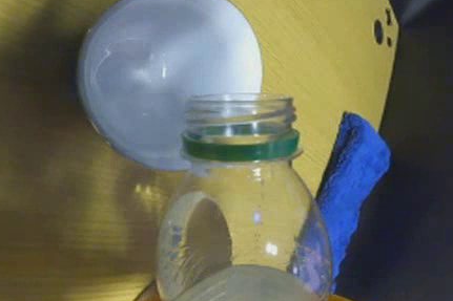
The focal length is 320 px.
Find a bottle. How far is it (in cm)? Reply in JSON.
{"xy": [246, 254], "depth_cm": 9.7}
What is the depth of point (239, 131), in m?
0.089
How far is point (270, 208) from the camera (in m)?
0.097
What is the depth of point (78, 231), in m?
0.146
